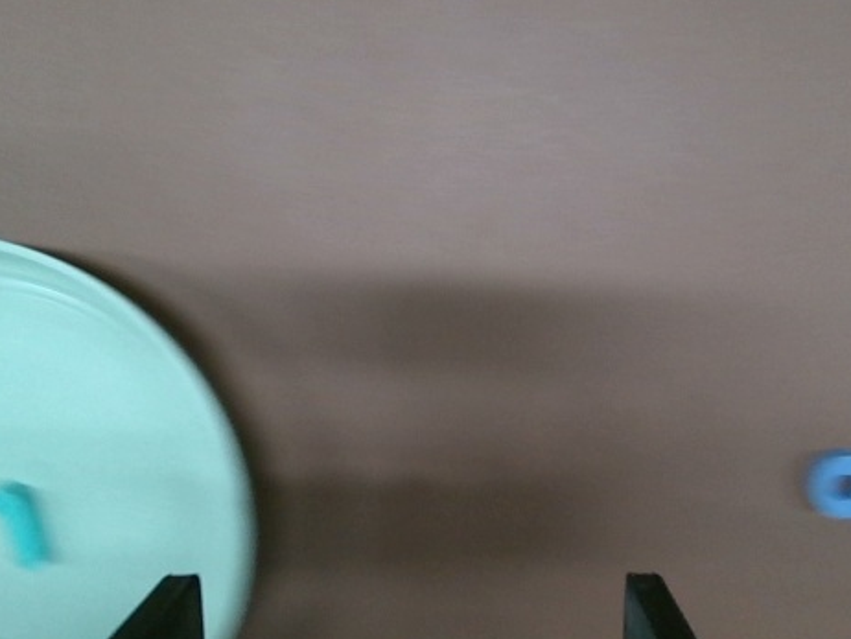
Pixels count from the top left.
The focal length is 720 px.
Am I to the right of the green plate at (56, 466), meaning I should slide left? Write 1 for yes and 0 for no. 1
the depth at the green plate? 263 mm.
